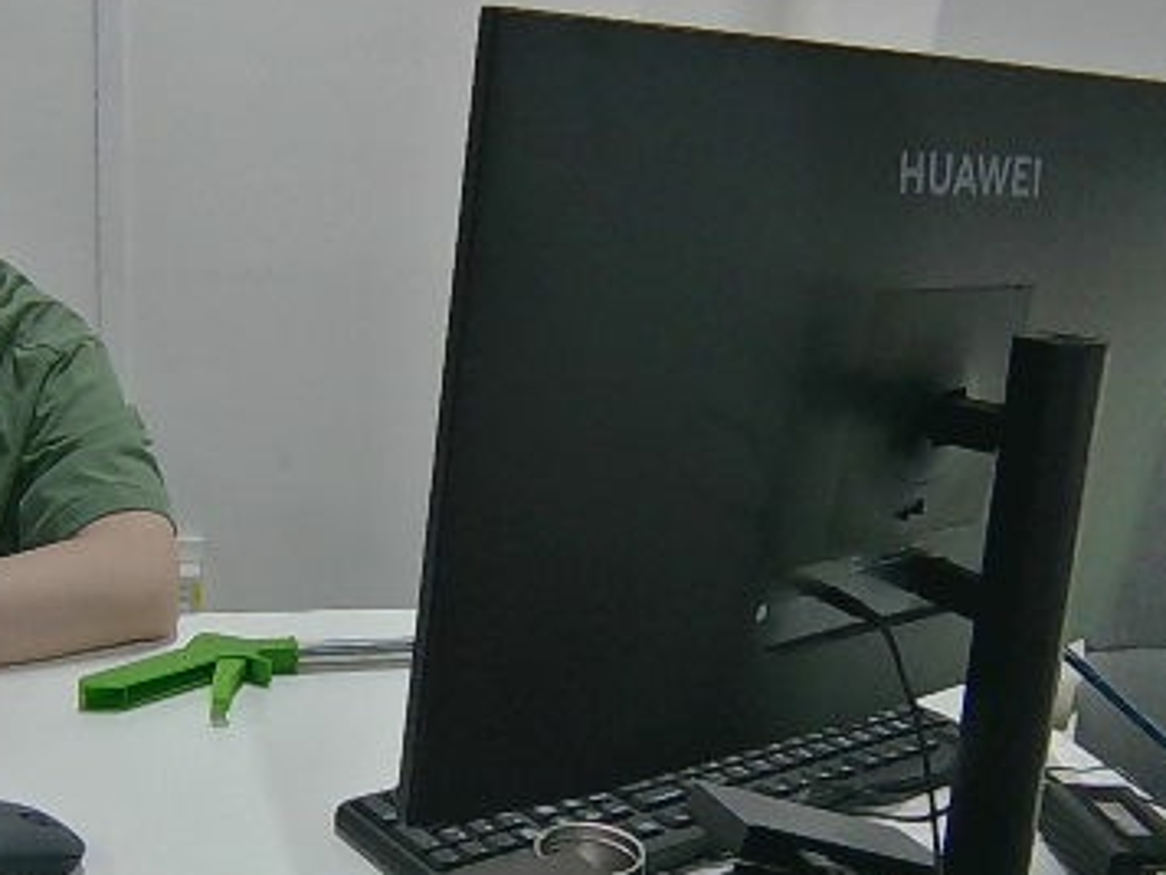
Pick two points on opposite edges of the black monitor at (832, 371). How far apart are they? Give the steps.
True size ≈ 30.9 cm
Edge pixels: (794, 727), (867, 50)
Size in pixels = √((867 − 794)² + (727 − 50)²) = 681 px
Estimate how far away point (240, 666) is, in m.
1.075
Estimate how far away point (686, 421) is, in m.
0.613
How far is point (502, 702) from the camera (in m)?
0.613
